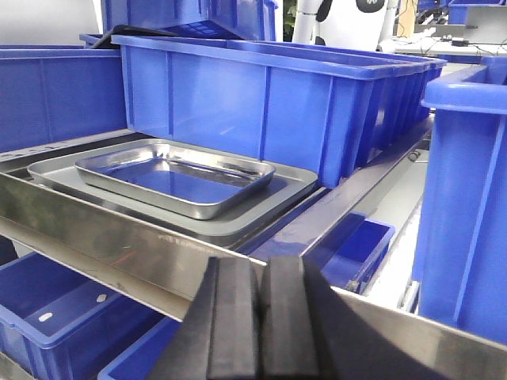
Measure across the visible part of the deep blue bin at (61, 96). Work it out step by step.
Real span ~ 15.0 cm
Opposite edges: (60, 49), (63, 139)
Span in pixels = sqrt((63 - 60)**2 + (139 - 49)**2) = 90 px
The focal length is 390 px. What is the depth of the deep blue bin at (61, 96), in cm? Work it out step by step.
Depth = focal length * real span / span in pixels = 390 * 15.0 / 90 = 65.0 cm
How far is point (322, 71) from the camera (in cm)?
50.1
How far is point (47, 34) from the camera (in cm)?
107.8
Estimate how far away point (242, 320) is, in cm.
8.4
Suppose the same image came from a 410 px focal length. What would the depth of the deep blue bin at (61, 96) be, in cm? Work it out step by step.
Depth = focal length * real span / span in pixels = 410 * 15.0 / 90 = 68.3 cm
